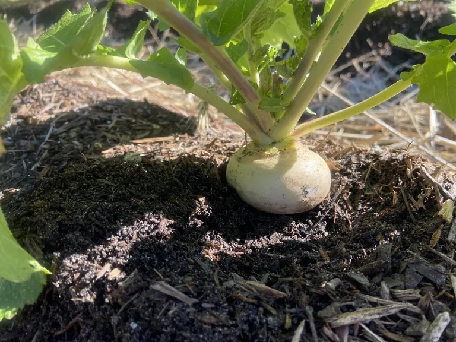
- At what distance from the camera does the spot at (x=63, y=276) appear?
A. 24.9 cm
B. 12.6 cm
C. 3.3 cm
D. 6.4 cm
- A. 24.9 cm
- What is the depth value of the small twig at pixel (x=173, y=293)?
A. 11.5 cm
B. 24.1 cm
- B. 24.1 cm
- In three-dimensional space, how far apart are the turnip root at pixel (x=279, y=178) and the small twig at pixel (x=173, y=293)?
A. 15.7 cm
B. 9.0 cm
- B. 9.0 cm
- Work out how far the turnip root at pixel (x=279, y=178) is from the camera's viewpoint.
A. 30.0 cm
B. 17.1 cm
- A. 30.0 cm
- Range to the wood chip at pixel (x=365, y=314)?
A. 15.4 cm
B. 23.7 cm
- B. 23.7 cm
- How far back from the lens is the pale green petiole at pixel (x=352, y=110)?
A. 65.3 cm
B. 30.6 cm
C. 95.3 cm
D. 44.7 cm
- B. 30.6 cm
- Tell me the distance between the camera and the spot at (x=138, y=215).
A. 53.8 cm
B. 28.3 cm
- B. 28.3 cm
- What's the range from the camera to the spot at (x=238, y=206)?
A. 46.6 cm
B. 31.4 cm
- B. 31.4 cm
